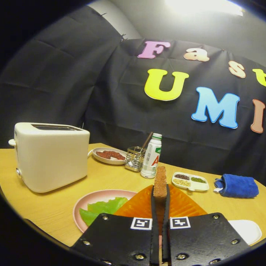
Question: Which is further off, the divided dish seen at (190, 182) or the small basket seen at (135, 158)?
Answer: The small basket.

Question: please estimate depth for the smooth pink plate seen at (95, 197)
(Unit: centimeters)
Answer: 25.1 centimeters.

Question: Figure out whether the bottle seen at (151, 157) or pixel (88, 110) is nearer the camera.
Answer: The bottle seen at (151, 157).

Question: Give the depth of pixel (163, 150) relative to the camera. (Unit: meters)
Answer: 0.783 meters.

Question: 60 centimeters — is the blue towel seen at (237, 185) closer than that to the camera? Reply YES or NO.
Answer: YES.

